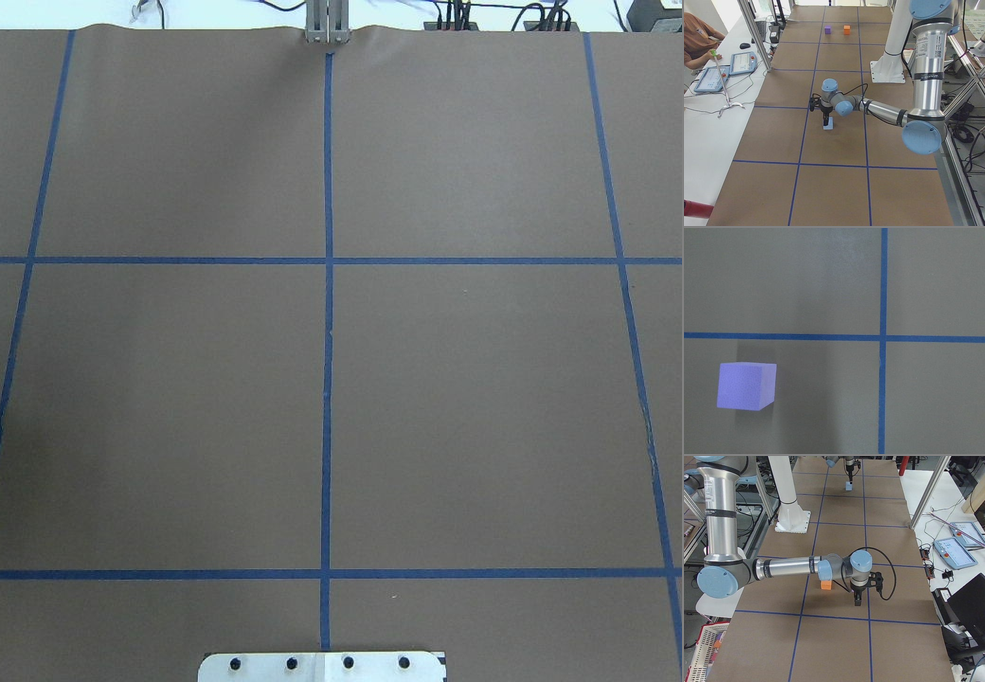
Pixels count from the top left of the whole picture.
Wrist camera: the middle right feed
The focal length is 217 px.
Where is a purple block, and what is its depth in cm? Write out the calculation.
Pixel: (745, 386)
Endpoints: (718, 384), (774, 388)
Apparent span = √((774 - 718)² + (388 - 384)²) = 56 px
True span ≈ 8.1 cm
Depth = focal length · true span / apparent span = 217 · 8.1 / 56 = 31.4 cm
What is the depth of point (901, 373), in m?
0.35
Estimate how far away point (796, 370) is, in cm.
35.5
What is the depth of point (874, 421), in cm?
34.6
